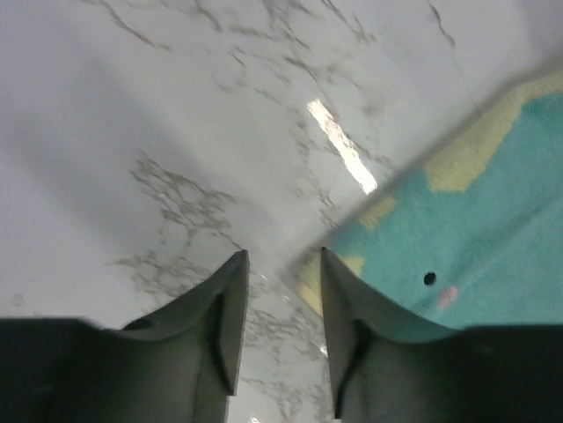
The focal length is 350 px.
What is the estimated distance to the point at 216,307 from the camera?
86mm

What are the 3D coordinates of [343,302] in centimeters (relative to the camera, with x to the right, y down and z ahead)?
(1.4, 2.3, 8.7)

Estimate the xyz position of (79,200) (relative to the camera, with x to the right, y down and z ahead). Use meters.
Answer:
(-0.092, -0.006, 0.152)

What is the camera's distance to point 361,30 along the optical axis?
0.518ft

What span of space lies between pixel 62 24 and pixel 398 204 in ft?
0.57

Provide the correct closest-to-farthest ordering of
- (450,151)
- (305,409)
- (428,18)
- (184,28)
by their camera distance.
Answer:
1. (184,28)
2. (428,18)
3. (450,151)
4. (305,409)

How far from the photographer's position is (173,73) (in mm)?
145

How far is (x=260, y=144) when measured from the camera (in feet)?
0.54

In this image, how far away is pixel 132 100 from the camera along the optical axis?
0.476ft

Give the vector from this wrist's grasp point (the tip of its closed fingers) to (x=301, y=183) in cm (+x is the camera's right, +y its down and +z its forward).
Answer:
(0.9, -3.3, 2.5)

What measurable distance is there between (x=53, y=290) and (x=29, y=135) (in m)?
0.07

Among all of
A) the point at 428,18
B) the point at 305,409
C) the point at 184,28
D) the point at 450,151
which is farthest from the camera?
the point at 305,409

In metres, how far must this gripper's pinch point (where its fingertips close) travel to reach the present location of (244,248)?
0.04

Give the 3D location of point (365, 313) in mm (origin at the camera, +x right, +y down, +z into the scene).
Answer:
(18, 23, 79)

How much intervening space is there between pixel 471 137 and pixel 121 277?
0.20 meters

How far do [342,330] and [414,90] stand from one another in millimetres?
136

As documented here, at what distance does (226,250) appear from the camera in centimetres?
17.6

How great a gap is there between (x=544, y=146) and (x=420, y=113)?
0.08m

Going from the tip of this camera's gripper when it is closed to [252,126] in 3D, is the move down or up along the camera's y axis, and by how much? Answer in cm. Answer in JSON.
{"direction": "up", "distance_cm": 5.9}

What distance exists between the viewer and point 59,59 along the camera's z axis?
13.4cm

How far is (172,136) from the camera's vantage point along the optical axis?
0.502 ft

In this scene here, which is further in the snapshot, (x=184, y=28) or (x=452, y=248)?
(x=452, y=248)

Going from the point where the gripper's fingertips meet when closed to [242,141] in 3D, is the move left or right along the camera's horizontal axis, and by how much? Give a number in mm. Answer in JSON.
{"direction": "left", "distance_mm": 19}

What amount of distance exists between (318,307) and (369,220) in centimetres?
5.8

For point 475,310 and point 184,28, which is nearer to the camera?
point 184,28

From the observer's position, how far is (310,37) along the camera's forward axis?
6.05 inches

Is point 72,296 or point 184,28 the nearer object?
point 184,28
